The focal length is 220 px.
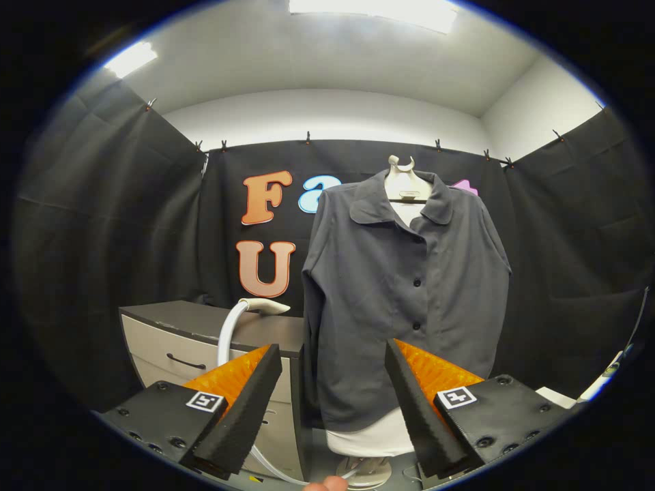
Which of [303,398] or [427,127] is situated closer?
[303,398]

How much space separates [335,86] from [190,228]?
176.1 cm

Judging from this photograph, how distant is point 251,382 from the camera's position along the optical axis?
0.083 m

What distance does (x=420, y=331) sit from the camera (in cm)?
36.9

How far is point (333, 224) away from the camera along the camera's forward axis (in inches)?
17.85

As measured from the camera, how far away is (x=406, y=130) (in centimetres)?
142.0

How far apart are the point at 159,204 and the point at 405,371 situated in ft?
3.815

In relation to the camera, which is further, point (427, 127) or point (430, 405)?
point (427, 127)

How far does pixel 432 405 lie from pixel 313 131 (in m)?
1.642

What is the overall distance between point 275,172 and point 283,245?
0.468m

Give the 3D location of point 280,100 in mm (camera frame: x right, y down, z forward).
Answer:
(-394, -1388, 1452)

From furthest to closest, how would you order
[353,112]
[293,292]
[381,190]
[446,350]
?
[353,112]
[293,292]
[381,190]
[446,350]

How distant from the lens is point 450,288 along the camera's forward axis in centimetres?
39.0

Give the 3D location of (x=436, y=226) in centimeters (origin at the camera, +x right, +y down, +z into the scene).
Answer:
(22.8, -4.9, 42.9)

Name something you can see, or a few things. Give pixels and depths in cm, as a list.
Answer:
- grey drawer cabinet (212, 327): 41.7 cm
- dark grey buttoned shirt (406, 286): 39.6 cm
- white mannequin torso (405, 183): 48.9 cm

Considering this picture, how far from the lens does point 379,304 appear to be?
393mm

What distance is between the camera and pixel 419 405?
0.196 feet

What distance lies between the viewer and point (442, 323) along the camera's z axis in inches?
14.61
